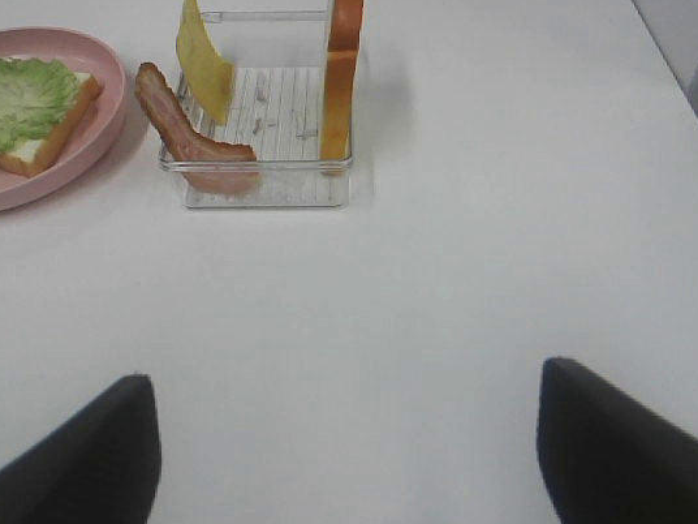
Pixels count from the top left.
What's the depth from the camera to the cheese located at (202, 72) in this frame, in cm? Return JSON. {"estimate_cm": 51.2}
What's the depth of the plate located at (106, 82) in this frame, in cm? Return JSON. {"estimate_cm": 54.4}
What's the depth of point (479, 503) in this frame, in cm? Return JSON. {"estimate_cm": 34.1}
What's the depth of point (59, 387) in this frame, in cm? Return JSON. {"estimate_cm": 38.3}
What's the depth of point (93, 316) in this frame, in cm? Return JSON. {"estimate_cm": 41.4}
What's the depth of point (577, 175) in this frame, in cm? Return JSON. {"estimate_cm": 49.0}
